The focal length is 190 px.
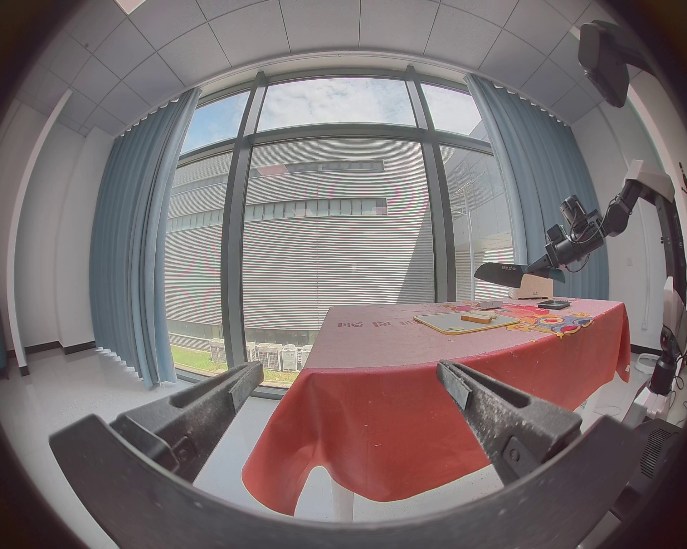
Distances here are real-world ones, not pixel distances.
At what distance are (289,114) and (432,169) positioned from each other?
4.148 ft

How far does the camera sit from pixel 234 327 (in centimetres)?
114.6

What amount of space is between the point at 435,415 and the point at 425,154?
1.620 m

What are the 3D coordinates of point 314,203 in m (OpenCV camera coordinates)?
(-0.203, -0.500, 1.264)

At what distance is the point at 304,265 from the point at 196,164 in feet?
4.455

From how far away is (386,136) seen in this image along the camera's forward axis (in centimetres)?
122.9

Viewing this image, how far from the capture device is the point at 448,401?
210 mm

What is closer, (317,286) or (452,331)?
(452,331)

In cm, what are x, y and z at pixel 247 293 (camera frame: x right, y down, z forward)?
(-70.2, 14.3, 127.0)

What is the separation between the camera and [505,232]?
1205 millimetres

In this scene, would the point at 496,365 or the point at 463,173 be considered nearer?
the point at 496,365

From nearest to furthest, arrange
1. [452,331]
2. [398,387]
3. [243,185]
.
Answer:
[398,387] < [452,331] < [243,185]

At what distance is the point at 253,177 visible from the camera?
49.95 inches

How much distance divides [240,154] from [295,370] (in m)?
1.663

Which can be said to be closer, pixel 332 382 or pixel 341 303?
pixel 332 382

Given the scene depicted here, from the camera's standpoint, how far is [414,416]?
0.214 meters

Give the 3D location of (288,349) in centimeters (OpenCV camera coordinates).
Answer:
(-39.4, 54.5, 126.5)

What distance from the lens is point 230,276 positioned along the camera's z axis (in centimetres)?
113.7

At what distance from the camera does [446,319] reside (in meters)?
0.484

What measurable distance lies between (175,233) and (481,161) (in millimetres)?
2714

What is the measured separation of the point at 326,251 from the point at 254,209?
64.3 cm

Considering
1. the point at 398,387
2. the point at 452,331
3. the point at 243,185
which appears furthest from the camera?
the point at 243,185

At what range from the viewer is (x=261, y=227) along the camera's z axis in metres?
1.270
